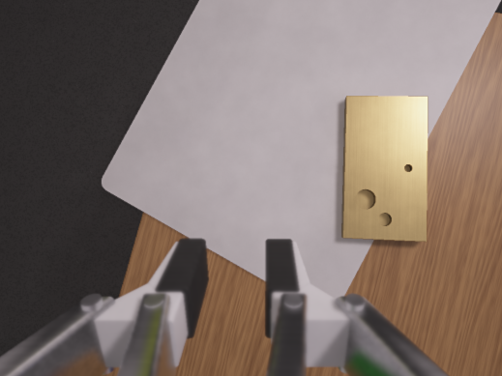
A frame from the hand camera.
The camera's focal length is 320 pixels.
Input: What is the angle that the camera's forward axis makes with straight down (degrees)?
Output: 10
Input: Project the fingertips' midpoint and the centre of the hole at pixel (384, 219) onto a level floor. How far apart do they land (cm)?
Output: 10
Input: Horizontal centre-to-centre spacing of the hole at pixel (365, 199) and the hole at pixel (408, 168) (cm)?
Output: 5
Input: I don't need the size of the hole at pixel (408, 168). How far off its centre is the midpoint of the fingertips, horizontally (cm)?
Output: 14
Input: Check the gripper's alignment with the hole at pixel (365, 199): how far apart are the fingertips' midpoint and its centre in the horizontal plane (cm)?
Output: 9
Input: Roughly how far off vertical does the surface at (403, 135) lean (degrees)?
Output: 90
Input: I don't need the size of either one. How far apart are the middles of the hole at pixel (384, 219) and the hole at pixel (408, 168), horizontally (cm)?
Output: 5
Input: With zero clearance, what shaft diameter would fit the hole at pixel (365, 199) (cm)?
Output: 2
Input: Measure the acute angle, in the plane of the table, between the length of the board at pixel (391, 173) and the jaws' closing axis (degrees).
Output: 88
